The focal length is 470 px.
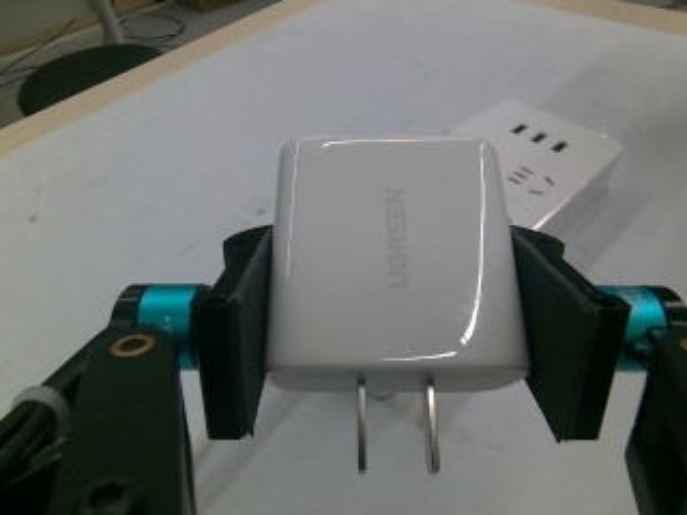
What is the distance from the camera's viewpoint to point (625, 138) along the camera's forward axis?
33.3 centimetres

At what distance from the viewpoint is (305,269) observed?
0.302 feet

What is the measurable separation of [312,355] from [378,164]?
44 mm

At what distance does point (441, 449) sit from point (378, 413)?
0.03 metres

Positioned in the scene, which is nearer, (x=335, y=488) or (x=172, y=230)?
(x=335, y=488)

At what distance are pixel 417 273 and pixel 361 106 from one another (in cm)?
31.3

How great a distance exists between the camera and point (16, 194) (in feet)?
1.05

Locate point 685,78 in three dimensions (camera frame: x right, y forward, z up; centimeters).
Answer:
(28.8, 38.7, 15.1)

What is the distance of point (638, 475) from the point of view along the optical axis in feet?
0.23

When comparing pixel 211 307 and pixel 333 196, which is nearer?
pixel 211 307

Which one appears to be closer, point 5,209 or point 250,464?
point 250,464

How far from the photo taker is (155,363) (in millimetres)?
66

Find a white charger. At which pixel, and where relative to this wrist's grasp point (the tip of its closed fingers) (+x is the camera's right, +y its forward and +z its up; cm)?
(391,265), offset (-0.1, -2.2, 0.6)

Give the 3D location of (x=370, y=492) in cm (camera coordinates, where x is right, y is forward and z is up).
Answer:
(1.1, 18.1, -9.2)

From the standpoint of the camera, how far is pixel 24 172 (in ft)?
1.11

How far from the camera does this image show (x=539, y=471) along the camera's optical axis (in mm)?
184

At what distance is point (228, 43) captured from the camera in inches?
18.61

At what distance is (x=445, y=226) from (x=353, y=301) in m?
0.03
